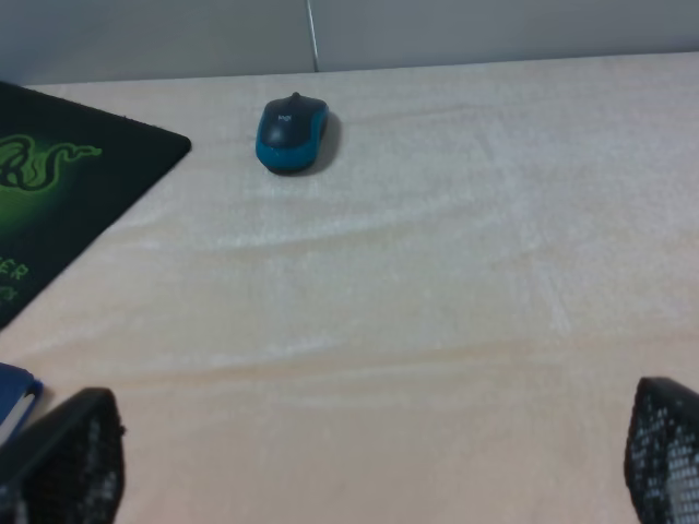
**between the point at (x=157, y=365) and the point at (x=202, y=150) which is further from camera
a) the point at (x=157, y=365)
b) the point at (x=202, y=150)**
b) the point at (x=202, y=150)

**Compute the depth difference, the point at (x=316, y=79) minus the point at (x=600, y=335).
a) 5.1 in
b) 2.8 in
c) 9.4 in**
c) 9.4 in

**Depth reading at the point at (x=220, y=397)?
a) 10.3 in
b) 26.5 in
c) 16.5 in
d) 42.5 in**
c) 16.5 in

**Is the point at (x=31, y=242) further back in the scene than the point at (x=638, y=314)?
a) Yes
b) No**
a) Yes

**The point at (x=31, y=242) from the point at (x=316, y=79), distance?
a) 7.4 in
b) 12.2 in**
b) 12.2 in

